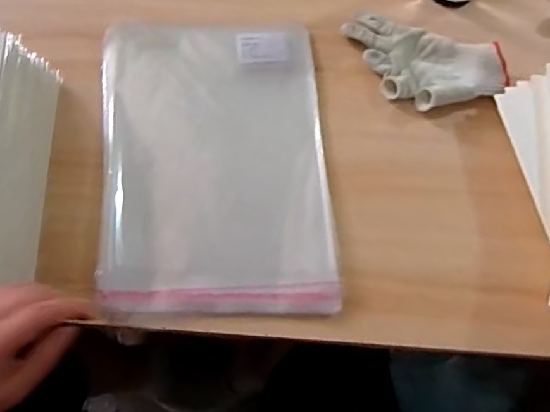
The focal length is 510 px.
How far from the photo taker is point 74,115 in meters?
0.556

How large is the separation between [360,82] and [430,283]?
23.8 centimetres

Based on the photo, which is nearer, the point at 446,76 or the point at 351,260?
the point at 351,260

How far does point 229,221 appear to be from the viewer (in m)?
0.540

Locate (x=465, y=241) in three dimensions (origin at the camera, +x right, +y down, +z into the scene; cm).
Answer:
(19.5, 3.3, 58.3)

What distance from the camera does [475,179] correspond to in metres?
0.604

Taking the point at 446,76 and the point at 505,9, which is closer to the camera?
the point at 446,76

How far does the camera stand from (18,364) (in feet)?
1.048

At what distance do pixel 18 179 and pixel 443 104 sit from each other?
47.8cm

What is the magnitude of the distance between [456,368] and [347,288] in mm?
585

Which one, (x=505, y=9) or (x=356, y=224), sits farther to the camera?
(x=505, y=9)

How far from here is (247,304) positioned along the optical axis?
0.530 m

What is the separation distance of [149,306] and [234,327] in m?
0.088

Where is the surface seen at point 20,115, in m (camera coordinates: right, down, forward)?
(-0.258, -0.090, 0.473)

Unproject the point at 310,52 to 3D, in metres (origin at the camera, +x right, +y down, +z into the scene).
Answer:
(0.041, -0.187, 0.612)

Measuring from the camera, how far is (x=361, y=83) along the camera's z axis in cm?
62.0

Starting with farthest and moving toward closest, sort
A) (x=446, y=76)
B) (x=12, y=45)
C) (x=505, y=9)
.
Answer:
(x=505, y=9), (x=446, y=76), (x=12, y=45)

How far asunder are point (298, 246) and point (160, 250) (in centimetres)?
14.3

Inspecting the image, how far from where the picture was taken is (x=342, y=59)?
2.054 feet

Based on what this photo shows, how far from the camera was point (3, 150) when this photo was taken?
1.463ft

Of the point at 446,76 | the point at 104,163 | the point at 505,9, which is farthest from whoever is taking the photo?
the point at 505,9

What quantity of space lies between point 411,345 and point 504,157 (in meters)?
0.237

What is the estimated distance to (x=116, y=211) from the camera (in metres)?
0.522
